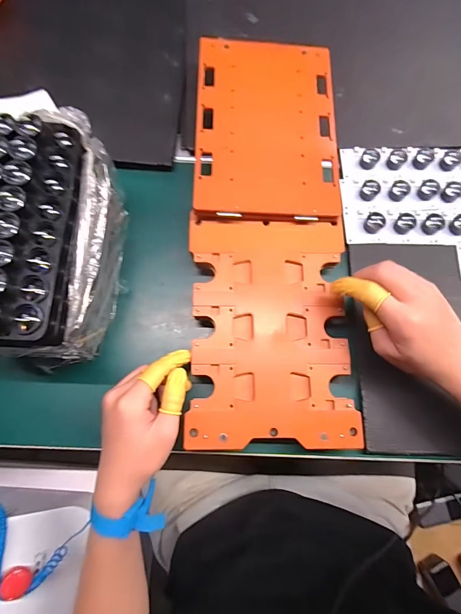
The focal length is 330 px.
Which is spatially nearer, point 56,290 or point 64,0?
point 56,290

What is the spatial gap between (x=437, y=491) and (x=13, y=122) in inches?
40.36

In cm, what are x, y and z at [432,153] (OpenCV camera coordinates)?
(25.0, -19.0, 41.0)

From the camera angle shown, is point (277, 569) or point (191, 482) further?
point (191, 482)

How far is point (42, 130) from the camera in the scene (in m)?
0.285

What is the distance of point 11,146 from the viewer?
0.276m

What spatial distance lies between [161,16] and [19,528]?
26.32 inches

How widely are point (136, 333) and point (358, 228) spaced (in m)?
0.287

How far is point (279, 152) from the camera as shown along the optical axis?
374mm

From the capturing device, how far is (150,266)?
0.385 meters

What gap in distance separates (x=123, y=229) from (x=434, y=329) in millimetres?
311

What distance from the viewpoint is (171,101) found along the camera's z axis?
434mm

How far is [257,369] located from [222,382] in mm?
37

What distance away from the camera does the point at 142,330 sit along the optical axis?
0.372 metres

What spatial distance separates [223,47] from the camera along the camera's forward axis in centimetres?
40.0

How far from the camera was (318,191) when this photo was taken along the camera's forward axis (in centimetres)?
36.3

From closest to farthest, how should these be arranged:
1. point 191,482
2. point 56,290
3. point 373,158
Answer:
point 56,290 < point 373,158 < point 191,482

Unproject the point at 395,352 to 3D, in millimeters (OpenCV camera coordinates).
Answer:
(148, 40, 296)

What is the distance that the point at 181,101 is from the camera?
0.434m

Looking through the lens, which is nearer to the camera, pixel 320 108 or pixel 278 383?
pixel 278 383

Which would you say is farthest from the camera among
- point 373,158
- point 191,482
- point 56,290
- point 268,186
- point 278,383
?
point 191,482

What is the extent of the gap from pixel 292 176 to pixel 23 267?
0.916 feet

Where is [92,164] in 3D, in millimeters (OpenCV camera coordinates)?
(-130, -135, 312)
